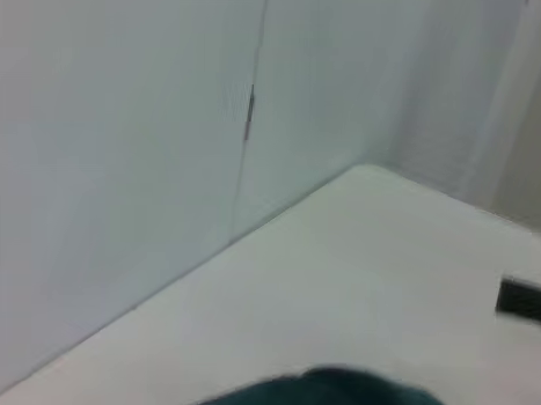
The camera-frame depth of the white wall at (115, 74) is 0.401 m.
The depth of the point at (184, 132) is 0.486 m.
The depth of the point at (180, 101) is 0.464 m.
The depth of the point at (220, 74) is 0.489 m.
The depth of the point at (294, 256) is 0.631 m.
